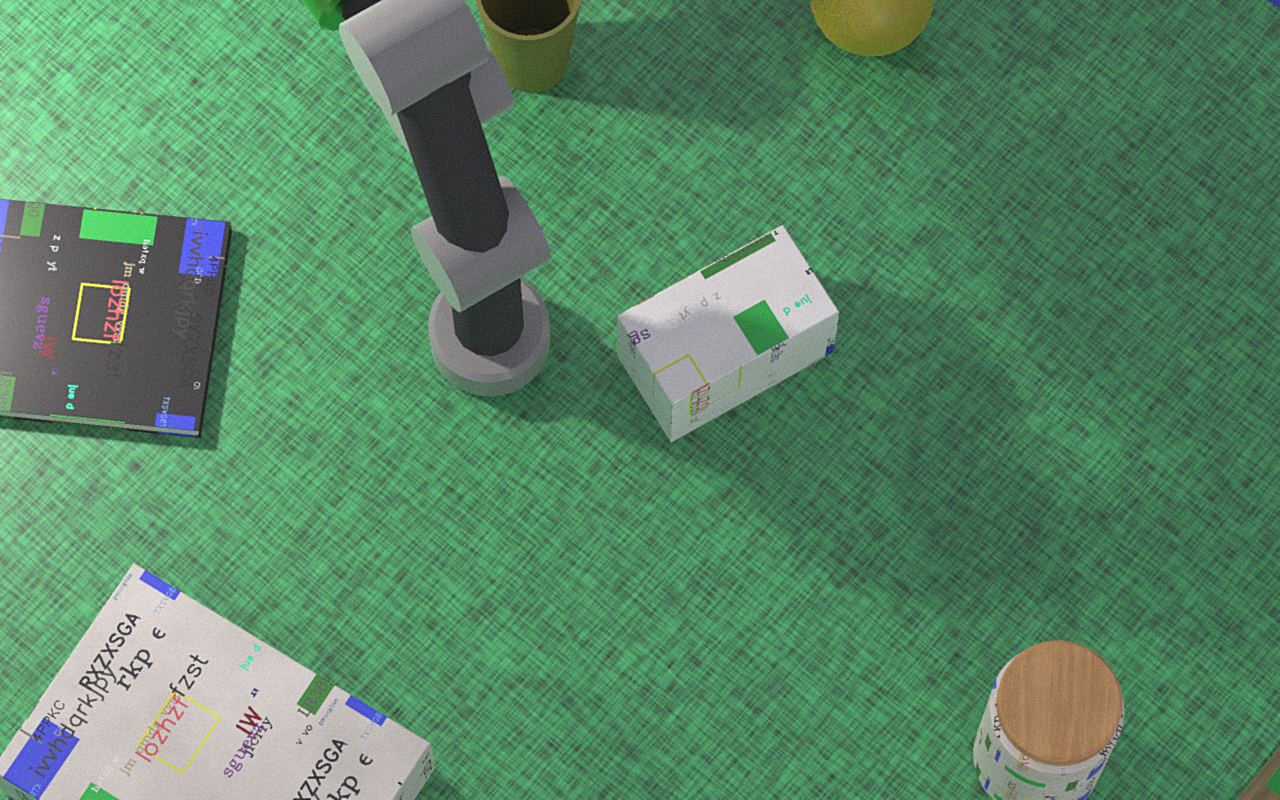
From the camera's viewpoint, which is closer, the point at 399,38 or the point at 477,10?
the point at 399,38

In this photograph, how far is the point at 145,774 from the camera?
233.2cm

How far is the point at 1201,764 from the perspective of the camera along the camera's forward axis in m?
2.40

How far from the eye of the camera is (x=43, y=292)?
2.48 m

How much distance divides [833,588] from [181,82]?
1.789 feet

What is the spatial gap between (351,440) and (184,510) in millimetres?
114

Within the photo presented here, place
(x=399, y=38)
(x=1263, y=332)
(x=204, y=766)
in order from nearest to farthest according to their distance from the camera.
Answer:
1. (x=399, y=38)
2. (x=204, y=766)
3. (x=1263, y=332)

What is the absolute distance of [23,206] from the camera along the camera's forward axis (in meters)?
2.50

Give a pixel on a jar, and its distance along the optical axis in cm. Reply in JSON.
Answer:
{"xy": [1049, 724], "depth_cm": 226.3}

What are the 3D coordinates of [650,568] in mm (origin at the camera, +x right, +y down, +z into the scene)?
(7, 106, 2440)

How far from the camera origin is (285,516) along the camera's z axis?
2450 millimetres

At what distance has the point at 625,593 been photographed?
243.4 cm

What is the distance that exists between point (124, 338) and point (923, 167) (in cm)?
52.8

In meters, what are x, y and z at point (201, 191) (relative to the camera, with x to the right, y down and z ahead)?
(-0.285, -0.135, 2.523)

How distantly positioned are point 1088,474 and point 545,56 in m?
0.44

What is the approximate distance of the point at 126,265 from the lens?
8.168 ft

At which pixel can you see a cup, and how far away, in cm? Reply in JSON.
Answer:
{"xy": [530, 39], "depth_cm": 244.4}

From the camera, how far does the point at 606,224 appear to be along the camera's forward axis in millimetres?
2516

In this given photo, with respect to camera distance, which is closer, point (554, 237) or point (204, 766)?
point (204, 766)
